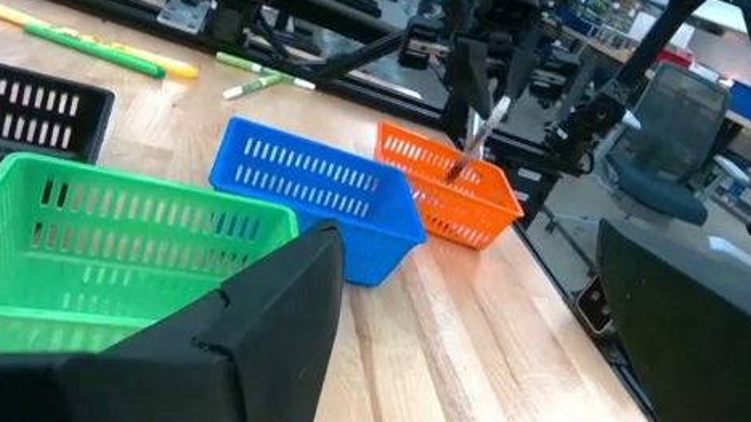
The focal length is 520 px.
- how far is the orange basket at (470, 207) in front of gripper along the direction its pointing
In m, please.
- 0.35 m
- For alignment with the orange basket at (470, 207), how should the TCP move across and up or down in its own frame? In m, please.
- right 0.04 m, down 0.17 m
